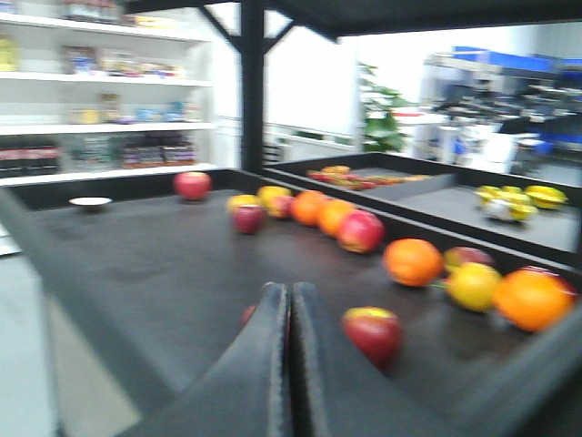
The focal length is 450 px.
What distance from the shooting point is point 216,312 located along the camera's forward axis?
2.341ft

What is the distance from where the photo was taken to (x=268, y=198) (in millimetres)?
1268

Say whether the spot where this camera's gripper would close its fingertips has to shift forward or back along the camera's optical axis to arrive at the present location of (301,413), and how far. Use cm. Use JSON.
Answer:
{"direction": "back", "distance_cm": 3.4}

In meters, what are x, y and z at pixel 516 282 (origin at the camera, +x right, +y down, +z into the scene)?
(0.355, 0.120, 0.709)

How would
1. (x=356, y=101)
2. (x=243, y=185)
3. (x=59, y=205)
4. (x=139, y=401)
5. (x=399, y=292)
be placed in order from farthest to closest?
(x=356, y=101) > (x=243, y=185) > (x=59, y=205) > (x=399, y=292) > (x=139, y=401)

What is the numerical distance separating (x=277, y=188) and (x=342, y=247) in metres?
0.333

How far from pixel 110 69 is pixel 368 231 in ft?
8.618

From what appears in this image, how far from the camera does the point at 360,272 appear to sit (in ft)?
2.945

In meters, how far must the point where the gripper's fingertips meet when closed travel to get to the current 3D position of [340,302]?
0.664

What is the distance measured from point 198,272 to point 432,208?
2.691ft

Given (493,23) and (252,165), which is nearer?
(493,23)

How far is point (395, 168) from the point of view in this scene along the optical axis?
2.023 metres

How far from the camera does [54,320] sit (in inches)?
42.05

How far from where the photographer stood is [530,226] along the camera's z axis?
1.262m

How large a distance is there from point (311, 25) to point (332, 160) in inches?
21.65

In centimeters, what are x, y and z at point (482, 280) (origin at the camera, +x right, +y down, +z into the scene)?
(31.2, 12.1, 73.1)

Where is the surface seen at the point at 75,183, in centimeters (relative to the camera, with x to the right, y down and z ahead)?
(-57.3, -6.0, 122.5)

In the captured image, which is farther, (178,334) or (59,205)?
(59,205)

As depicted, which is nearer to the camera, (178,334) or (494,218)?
(178,334)

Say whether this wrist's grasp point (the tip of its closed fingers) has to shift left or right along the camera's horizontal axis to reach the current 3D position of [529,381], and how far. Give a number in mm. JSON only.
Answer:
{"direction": "right", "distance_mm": 253}

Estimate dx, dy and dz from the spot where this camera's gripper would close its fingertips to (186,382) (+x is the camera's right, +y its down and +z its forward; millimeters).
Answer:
(-100, 144, 326)

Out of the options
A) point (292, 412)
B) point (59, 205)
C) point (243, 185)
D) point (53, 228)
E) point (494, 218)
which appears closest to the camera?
point (292, 412)

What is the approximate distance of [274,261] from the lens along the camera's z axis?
93.4 centimetres

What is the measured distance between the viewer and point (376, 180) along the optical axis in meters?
1.676

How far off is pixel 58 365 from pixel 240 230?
1.774 feet

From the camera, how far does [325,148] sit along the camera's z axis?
221.8 centimetres

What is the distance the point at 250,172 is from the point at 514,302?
3.341 feet
